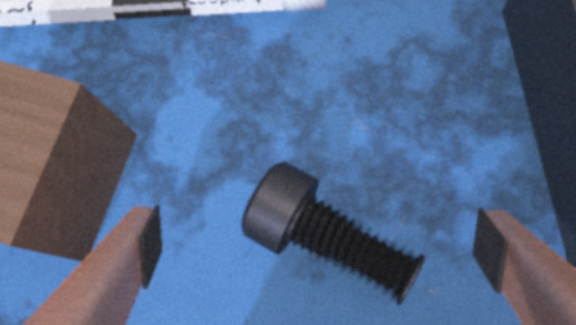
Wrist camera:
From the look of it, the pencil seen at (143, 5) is 7.7 in from the camera.
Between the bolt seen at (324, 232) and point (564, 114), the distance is 2.8 in.
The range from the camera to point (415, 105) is 7.3 in.
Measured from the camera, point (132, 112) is 7.7 in away.
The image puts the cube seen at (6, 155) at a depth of 5.8 in.
